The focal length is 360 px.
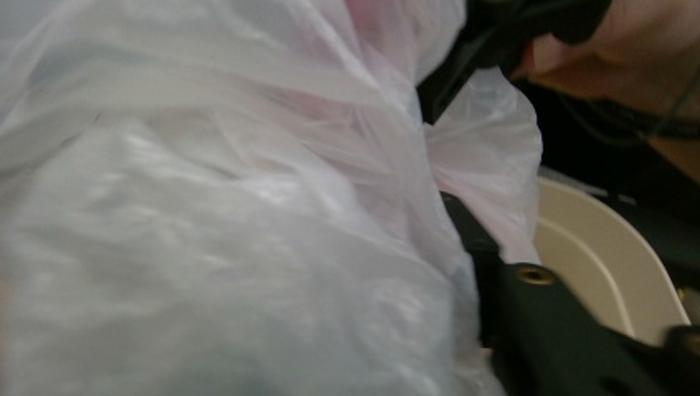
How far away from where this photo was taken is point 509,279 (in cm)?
6.6

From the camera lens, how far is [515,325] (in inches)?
2.29

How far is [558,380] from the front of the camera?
4.7 centimetres

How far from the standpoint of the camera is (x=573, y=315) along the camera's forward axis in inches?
2.24

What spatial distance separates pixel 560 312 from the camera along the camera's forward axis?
5.8 centimetres

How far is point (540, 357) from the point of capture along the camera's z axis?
0.169 feet

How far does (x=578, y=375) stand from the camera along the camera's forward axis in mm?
47

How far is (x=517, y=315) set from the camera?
2.32 inches
